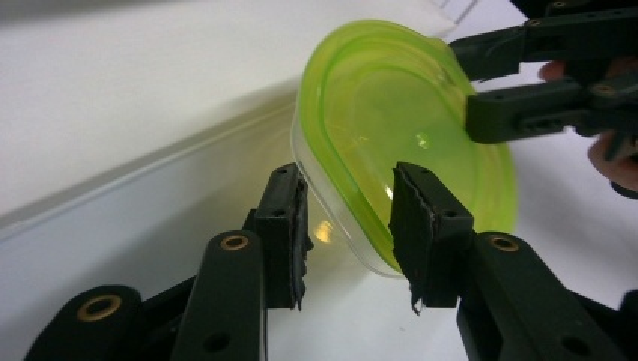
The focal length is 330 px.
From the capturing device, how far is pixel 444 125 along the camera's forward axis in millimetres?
134

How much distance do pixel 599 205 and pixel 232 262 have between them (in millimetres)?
335

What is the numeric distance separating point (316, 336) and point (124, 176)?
10.4cm

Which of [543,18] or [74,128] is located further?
[543,18]

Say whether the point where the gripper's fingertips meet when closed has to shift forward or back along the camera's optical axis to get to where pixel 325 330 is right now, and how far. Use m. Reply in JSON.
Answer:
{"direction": "forward", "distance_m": 0.027}

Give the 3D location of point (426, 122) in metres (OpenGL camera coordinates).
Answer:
(0.043, 0.023, -0.131)

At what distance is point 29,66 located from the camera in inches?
5.05

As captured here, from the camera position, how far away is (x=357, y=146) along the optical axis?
0.11 m

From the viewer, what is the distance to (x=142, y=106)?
0.460 feet

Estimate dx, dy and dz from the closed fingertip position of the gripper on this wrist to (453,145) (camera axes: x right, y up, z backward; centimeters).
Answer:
(4.5, 2.2, -2.0)

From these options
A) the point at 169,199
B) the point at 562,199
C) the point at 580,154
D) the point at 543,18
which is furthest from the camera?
the point at 580,154

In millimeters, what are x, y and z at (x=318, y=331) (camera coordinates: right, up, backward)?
(0, -65, -139)

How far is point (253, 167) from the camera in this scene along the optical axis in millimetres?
164

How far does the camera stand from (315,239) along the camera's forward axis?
6.25 inches

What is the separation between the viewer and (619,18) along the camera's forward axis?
5.92 inches

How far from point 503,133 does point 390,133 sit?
4.6 centimetres

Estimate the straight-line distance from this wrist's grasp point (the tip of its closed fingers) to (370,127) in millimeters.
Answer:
28

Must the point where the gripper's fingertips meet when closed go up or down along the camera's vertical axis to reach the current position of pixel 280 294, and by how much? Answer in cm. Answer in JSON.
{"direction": "down", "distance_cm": 1.9}

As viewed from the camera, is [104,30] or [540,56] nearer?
[104,30]

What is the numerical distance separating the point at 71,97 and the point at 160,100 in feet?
0.11

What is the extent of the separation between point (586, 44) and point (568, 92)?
7.3cm

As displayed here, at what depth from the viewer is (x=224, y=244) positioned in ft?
0.23

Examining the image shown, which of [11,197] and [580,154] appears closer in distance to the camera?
[11,197]

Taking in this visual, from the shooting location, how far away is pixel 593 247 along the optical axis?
245 millimetres

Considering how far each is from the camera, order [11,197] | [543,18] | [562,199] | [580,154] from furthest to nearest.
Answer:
1. [580,154]
2. [562,199]
3. [543,18]
4. [11,197]

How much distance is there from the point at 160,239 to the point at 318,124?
84mm

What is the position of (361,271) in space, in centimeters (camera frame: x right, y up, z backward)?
(2.1, -4.5, -16.1)
